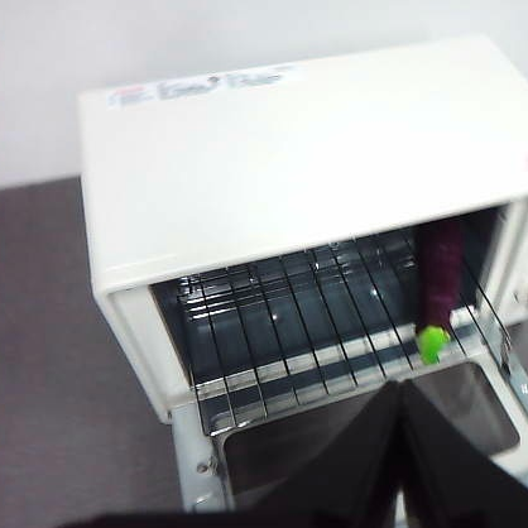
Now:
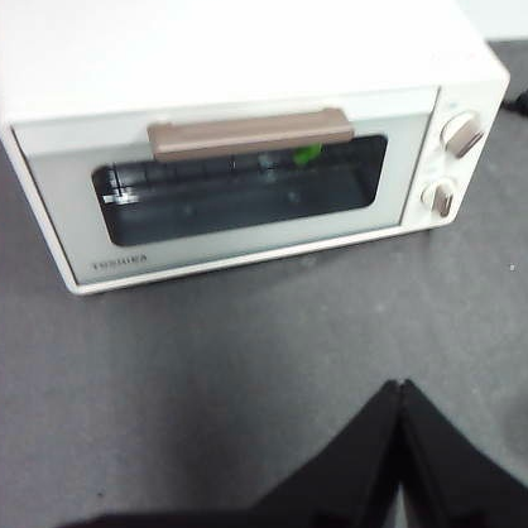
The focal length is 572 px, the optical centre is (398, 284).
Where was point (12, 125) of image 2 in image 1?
[108, 293]
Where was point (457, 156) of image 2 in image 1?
out of view
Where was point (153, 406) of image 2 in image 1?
out of view
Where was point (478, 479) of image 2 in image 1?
on the gripper
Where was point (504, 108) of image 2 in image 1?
out of view
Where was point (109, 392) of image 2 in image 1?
hidden
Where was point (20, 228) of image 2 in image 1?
[109, 350]
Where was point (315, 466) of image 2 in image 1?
on the gripper
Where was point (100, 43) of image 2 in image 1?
[185, 187]
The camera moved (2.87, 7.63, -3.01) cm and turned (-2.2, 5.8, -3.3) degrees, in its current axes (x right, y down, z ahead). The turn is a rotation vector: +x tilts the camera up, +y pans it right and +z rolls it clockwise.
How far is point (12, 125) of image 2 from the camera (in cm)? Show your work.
Same point in image 1: (108, 293)
Lens distortion: small
With the camera's turn undone = (108, 293) rotated by (2.2, -5.8, 3.3) degrees = (31, 251)
Shift in y = 251 - 125 = 126 px
Pixels from centre = 251 - 284 = -33 px
Depth = (focal length · move down - pixels from centre · move ahead) / shift = (572 · 7.63 - (-33) · (-3.01)) / 126 = (4364.36 - 99.33) / 126 = 4265.03 / 126 = 33.8 cm
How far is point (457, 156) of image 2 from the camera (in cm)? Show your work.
Same point in image 1: out of view, so can't triangulate
Depth ≈ 50.2 cm
